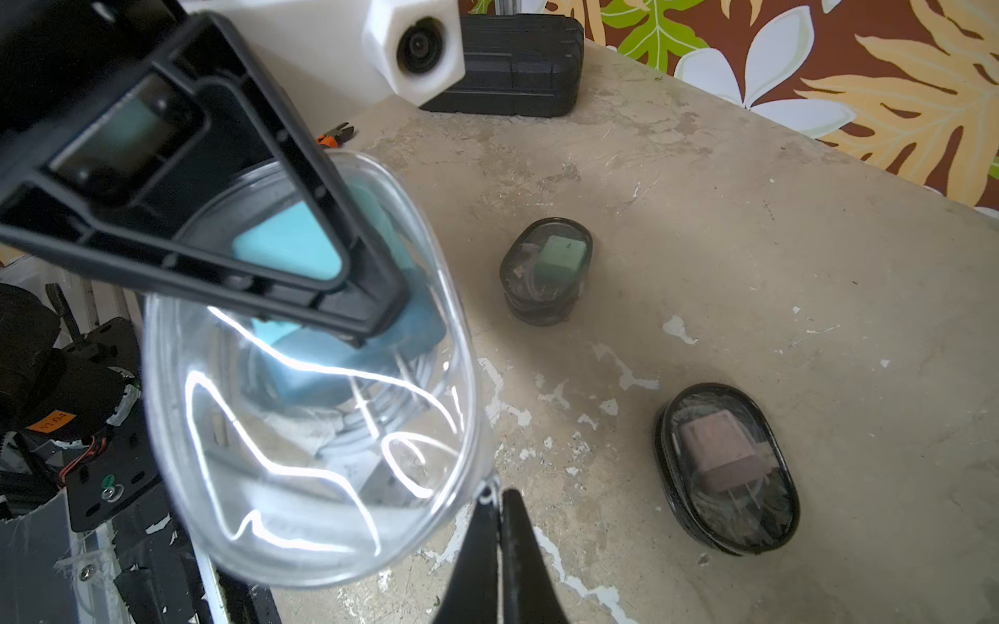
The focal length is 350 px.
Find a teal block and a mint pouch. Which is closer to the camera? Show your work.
Teal block: at (323, 362), depth ≈ 8.5 cm
Mint pouch: at (563, 253), depth ≈ 33.9 cm
Compare the depths: 8.5 < 33.9
Closer to the camera: teal block
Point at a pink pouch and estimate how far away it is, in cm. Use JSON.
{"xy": [727, 469], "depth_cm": 24.1}
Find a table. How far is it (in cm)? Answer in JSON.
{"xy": [703, 217], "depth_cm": 38.7}
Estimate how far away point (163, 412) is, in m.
0.082
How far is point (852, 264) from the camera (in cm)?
34.3
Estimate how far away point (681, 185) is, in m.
0.414
